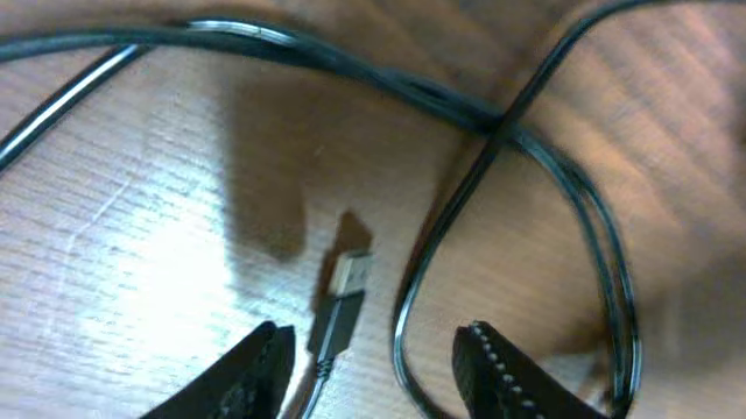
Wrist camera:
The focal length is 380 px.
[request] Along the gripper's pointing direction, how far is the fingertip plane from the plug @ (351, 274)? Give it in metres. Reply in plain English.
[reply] Looking down the gripper's axis, the fingertips are behind the plug @ (351, 274) by 0.03 metres.
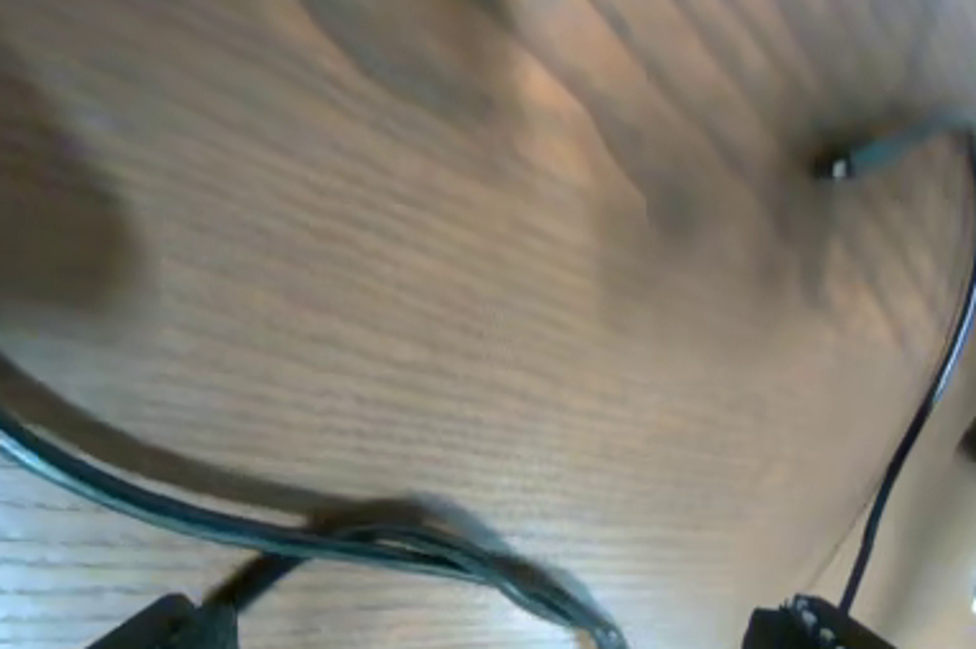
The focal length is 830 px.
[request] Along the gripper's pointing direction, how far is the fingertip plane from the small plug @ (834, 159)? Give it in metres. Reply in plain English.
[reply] Looking down the gripper's axis, the fingertips are behind the small plug @ (834, 159) by 0.16 metres.
